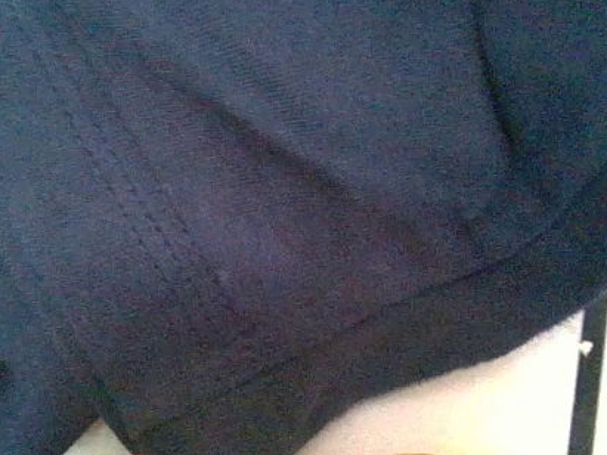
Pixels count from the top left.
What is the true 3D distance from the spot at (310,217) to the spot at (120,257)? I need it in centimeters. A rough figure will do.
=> 3 cm.
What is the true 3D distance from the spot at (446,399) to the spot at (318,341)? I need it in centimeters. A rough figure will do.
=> 2 cm.
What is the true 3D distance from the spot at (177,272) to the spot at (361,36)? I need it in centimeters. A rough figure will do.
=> 5 cm.
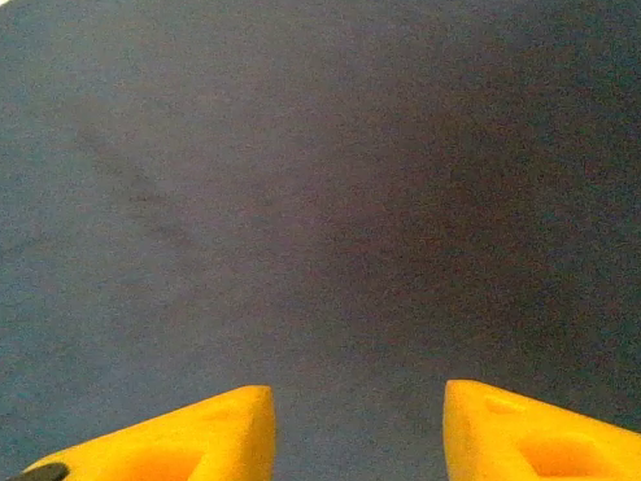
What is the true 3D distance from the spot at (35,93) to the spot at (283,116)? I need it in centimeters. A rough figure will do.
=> 13 cm.
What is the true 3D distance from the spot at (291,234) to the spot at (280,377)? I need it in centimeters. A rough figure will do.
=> 4 cm.
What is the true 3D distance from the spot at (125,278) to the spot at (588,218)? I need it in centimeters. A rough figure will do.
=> 15 cm.
